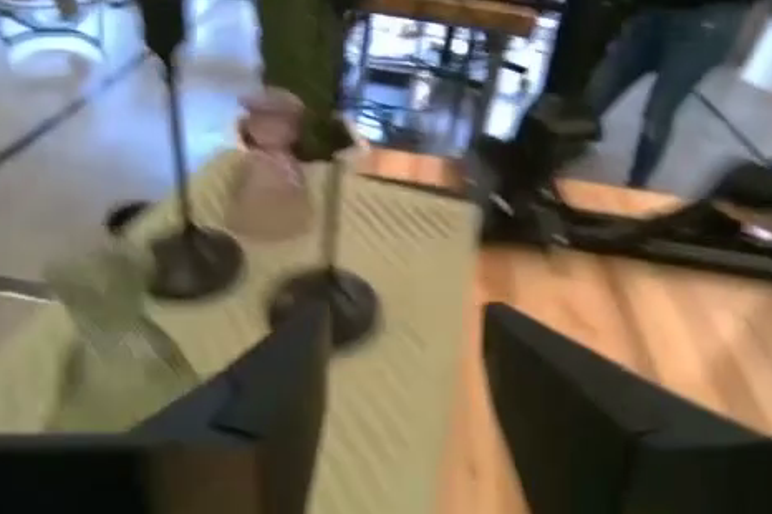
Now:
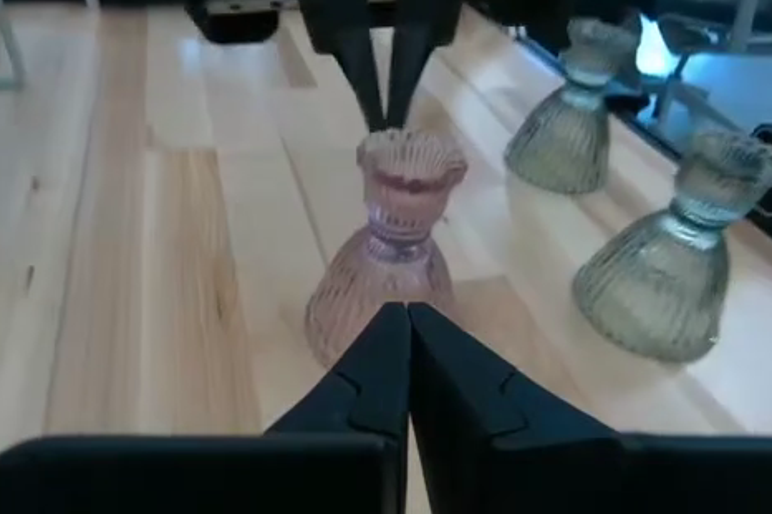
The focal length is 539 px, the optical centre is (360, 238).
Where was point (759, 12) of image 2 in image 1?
out of view
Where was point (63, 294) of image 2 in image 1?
out of view
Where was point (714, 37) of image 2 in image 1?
out of view
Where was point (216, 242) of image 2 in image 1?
out of view
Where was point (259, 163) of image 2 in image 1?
hidden
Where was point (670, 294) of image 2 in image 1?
out of view
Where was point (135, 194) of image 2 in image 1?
hidden
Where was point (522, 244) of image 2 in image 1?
out of view
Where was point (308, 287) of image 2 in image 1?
out of view
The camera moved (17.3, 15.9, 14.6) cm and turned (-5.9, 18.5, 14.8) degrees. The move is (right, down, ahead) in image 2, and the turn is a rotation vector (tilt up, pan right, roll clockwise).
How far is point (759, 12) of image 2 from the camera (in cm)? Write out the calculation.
In image 1: out of view, so can't triangulate
Depth by eye ≈ 185.2 cm
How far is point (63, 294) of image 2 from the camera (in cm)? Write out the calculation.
In image 1: out of view, so can't triangulate
Depth by eye ≈ 24.6 cm
